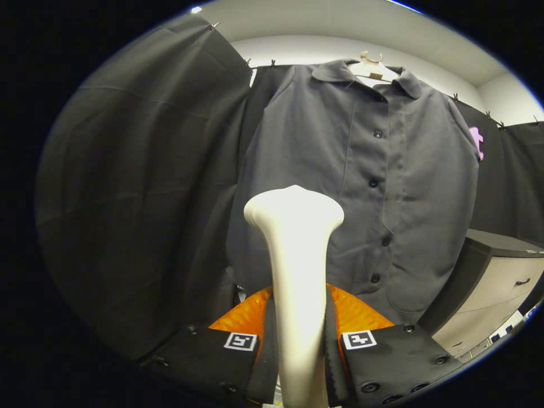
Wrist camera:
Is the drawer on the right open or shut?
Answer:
The drawer is shut.
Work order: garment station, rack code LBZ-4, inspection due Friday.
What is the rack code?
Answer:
LBZ-4
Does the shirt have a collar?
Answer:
Yes, the shirt has a collar.
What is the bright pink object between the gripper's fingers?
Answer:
It's white, not pink.
Quick one: depth of point x=443, y=158 (centimeters)?
Answer:
About 22.9 centimeters.
